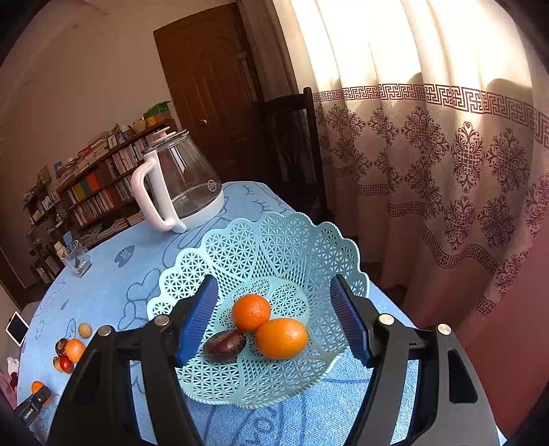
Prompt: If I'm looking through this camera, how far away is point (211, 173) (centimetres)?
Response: 41.2 cm

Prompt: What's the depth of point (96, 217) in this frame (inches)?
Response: 67.4 in

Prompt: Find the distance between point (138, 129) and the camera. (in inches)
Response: 56.0 in

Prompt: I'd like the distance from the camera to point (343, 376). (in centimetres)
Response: 13.2 cm

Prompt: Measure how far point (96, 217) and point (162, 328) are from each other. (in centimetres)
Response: 249.4 cm

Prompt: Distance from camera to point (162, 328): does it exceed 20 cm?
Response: nope

